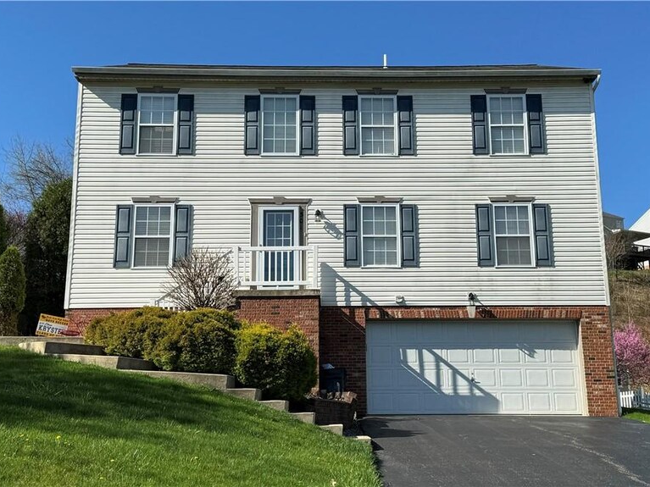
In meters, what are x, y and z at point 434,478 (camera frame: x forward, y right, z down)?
(6.95, 1.14, 2.46)

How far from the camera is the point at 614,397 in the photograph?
13667 millimetres

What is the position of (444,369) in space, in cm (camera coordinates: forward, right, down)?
(1396, 251, 265)

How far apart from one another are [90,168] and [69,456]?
34.2ft

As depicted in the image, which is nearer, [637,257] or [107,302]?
[107,302]

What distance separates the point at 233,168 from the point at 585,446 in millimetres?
9216

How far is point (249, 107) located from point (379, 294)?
512 centimetres

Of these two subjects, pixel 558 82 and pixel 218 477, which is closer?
pixel 218 477

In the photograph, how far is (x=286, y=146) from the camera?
1502 centimetres

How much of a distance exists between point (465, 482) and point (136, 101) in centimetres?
1154

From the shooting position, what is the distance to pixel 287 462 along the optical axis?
653cm

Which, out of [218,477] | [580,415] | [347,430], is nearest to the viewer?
[218,477]

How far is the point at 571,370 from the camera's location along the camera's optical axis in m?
14.0

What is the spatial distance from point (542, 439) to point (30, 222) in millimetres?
16955

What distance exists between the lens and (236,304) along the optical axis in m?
12.9

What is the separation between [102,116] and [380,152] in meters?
6.30

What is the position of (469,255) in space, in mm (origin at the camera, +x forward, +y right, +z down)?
(14426, 3143, 257)

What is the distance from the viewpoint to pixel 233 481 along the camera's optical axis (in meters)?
5.57

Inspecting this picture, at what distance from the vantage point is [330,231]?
1448 cm

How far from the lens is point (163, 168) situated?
1487cm

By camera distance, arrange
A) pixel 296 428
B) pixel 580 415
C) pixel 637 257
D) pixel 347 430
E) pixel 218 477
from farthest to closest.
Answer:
pixel 637 257 > pixel 580 415 > pixel 347 430 > pixel 296 428 > pixel 218 477

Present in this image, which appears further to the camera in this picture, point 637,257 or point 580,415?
point 637,257

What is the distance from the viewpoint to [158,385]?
9.16 metres
